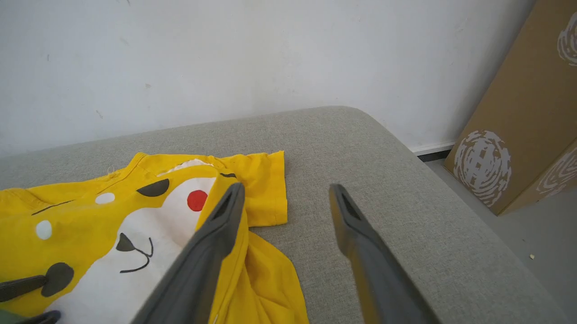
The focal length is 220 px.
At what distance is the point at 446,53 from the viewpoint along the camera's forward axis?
0.559m

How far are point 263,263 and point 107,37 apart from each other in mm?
483

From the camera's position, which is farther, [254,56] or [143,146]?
[254,56]

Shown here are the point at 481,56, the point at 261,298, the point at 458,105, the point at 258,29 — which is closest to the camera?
the point at 261,298

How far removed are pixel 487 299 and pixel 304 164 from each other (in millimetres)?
233

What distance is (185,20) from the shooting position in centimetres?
40.6

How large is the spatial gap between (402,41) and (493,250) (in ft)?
1.562

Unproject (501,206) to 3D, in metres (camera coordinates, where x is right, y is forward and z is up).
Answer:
(0.640, 0.634, -0.138)

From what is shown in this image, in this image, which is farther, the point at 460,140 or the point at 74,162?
the point at 460,140

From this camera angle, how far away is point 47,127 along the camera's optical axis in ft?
1.550

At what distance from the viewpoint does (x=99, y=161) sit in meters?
0.330

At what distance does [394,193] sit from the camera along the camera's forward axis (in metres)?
0.278

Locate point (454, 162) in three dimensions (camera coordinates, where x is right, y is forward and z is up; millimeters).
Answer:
(582, 754, -9)

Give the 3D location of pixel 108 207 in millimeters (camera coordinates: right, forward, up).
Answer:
(-169, 209, -45)

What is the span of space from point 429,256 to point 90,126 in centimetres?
66.8

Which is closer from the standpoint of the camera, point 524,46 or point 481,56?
point 524,46

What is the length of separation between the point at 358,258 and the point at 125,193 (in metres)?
0.258

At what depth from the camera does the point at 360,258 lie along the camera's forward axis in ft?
0.237

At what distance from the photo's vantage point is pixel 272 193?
0.263 metres

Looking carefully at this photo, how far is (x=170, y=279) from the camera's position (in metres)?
0.062

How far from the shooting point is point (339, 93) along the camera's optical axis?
57.5 centimetres

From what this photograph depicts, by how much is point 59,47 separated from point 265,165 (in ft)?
1.484

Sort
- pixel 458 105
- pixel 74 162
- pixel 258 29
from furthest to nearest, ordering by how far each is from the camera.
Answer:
pixel 458 105, pixel 258 29, pixel 74 162
